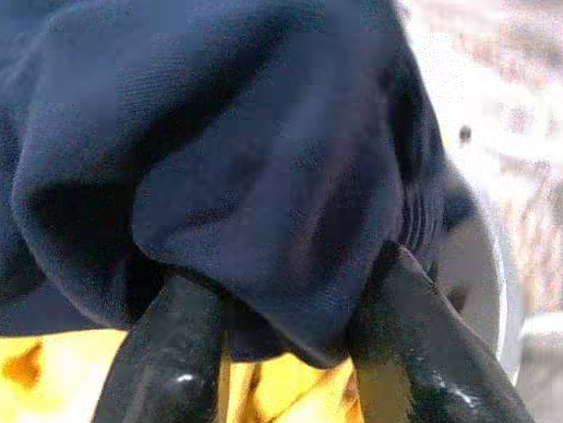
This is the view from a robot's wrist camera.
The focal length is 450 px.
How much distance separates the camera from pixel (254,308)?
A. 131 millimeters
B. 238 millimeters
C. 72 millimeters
C
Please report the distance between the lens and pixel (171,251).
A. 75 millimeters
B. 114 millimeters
A
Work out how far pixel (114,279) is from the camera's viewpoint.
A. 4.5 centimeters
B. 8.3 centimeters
B
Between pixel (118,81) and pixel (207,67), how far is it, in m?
0.014 meters
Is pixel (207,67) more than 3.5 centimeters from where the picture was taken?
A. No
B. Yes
B
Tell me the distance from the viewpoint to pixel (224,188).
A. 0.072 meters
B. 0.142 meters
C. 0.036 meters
A
